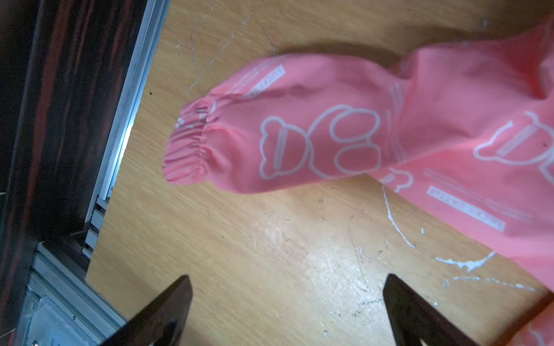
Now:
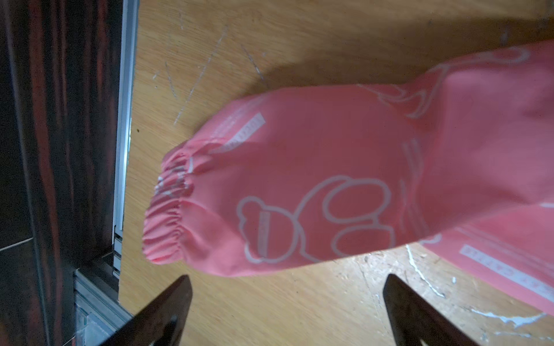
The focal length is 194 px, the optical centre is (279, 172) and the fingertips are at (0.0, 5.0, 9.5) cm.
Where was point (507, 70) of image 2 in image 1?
[456, 49]
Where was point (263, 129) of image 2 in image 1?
[282, 78]
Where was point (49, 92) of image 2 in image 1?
[66, 47]
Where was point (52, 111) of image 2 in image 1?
[63, 66]
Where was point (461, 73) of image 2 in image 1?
[427, 49]
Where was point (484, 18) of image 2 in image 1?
[442, 27]
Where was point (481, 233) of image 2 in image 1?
[440, 176]
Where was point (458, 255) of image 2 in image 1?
[425, 196]
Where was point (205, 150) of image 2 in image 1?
[228, 96]
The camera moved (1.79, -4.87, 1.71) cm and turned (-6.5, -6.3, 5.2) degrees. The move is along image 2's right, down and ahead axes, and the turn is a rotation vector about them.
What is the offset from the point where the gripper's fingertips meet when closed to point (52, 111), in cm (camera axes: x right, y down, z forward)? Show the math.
Match in image 1: (63, 66)
Lens distortion: small, but non-square pixels can throw off triangulation
Depth by eye ≈ 19.1 cm
Right of the camera ≈ -22.4 cm
Down from the camera ≈ -5.6 cm
Offset = (right, down, depth) - fingertips = (-22.4, -5.6, 19.1) - (0.0, 5.0, 9.5) = (-22.4, -10.6, 9.6) cm
Between the fingers? no
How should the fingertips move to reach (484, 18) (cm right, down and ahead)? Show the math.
Match in image 1: (442, 27)
Lens distortion: small
Without the rotation = (442, 27) rotated by (6.5, 6.3, -5.2) degrees = (486, -50)
Parallax in y = -50 - 18 = -68 px
Pixels from centre = -50 - 172 = -222 px
Depth = (focal length · move down - pixels from centre · move ahead) / parallax = (194 · (-4.87) - (-222) · 1.71) / (-68) = (-944.78 - (-379.62)) / (-68) = -565.16 / (-68) = 8.3 cm
Right of the camera ≈ 8.9 cm
Down from the camera ≈ -6.2 cm
Offset = (right, down, depth) - fingertips = (8.9, -6.2, 8.3) - (0.0, 5.0, 9.5) = (8.9, -11.2, -1.2) cm
Between the fingers? no
